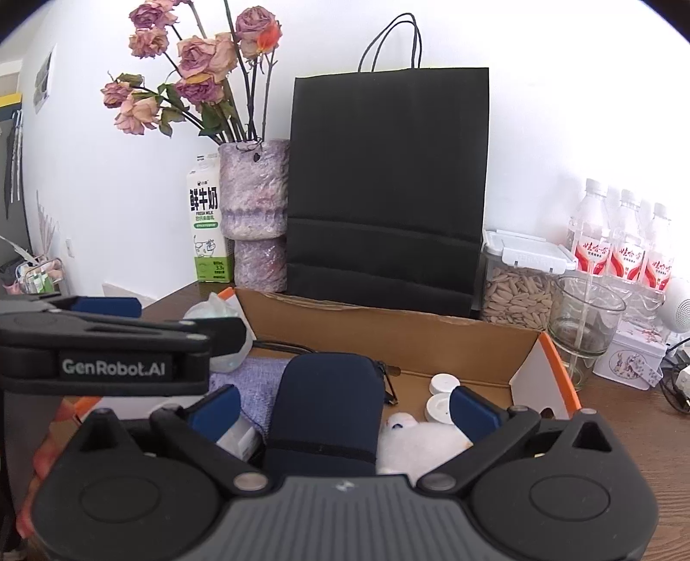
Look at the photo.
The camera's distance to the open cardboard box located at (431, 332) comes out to 300 millimeters.
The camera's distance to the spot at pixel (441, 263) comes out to 362 millimeters.
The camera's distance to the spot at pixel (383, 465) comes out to 175 millimeters.
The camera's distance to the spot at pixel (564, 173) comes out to 344 millimeters.
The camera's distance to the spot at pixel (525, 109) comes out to 328 millimeters.
